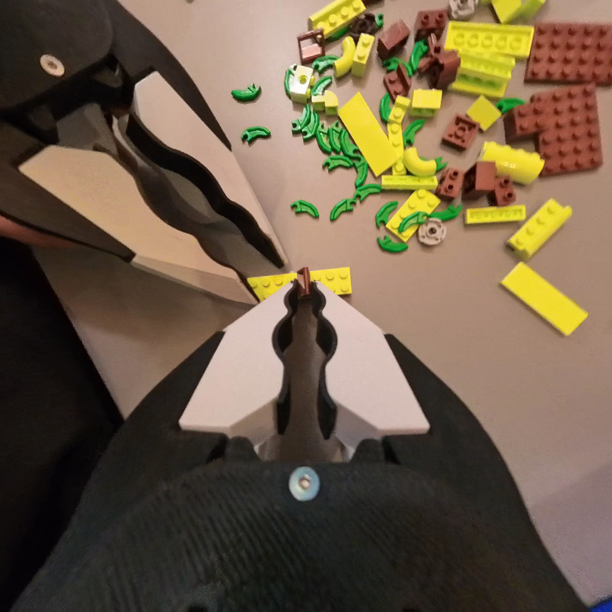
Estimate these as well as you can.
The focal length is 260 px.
Input: Is the point at 8,468 less than 10 inches away from where the picture was taken?
A: Yes
B: No
Output: A
Input: how far away is the point at 223,155 from the camera in this shot
A: 8.9 inches
B: 5.0 inches
C: 2.8 inches
Output: B
Input: Determine whether the point at 289,548 is positioned farther from the camera than the point at 600,184.
A: Yes
B: No
Output: B
